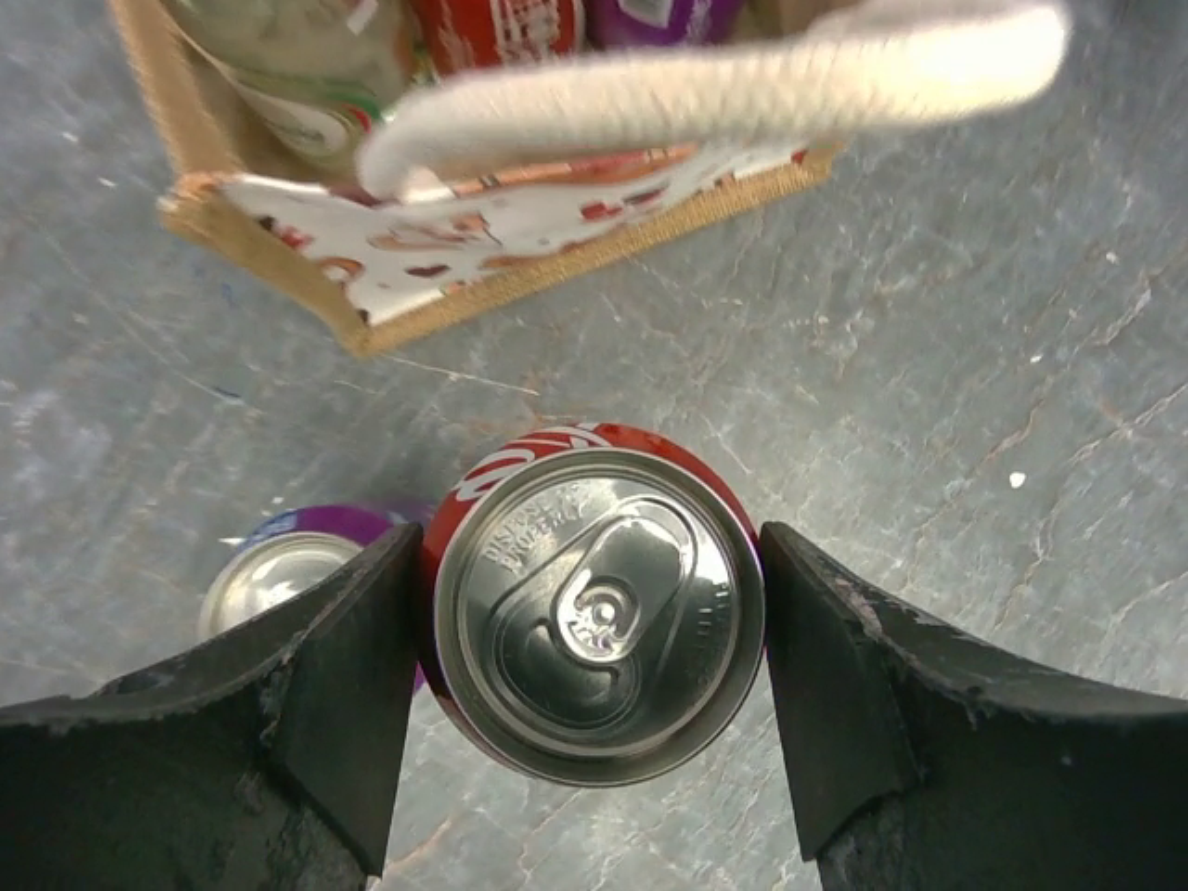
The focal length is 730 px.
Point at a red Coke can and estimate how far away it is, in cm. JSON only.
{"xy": [468, 32], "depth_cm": 23.6}
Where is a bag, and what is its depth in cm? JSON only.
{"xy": [455, 231], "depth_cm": 21.4}
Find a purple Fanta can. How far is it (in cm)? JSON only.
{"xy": [620, 32], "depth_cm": 28.1}
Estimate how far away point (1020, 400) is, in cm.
32.0
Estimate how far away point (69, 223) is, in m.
0.298
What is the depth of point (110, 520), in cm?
29.6
